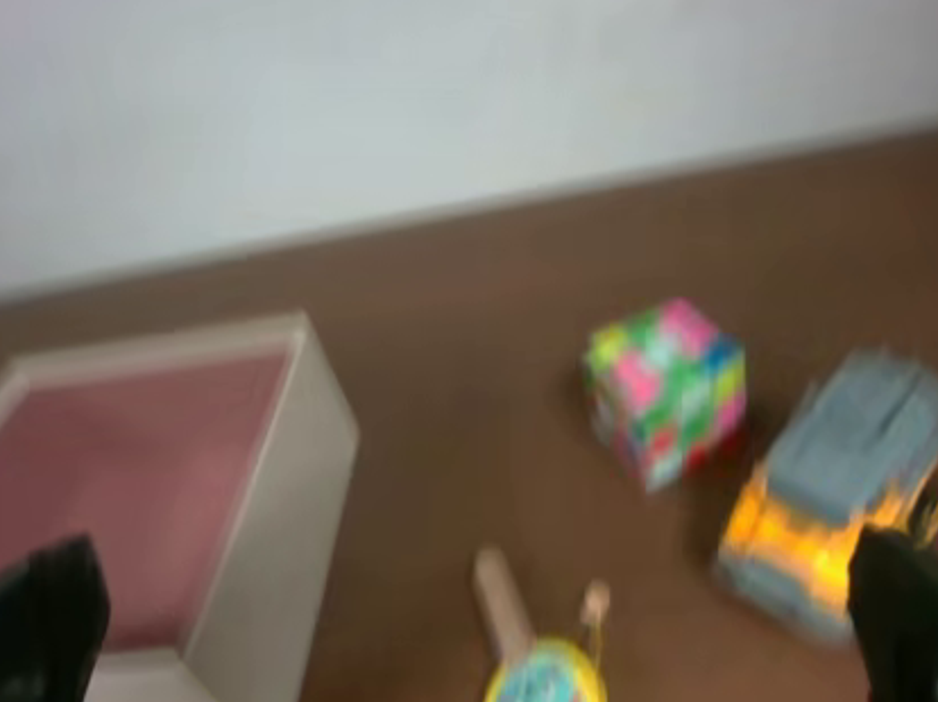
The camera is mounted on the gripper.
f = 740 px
Someone directly in front of the camera, looking back at it, wants to face the yellow toy truck. Should they turn left or right?
Left
In which direction, rightward or leftward from the camera, would a sideways sweep of the multicoloured puzzle cube at pixel column 662, row 363 bring it into contact with the yellow toy truck?
Rightward
To drag a selection box from the center of the multicoloured puzzle cube at pixel column 662, row 363 to the center of the yellow toy truck in top-origin pixel coordinates, would the y displacement be negative or positive?
Positive
Suppose a half-photo thumbnail must include the multicoloured puzzle cube at pixel column 662, row 363. Which half, right or left, should it show?
Right
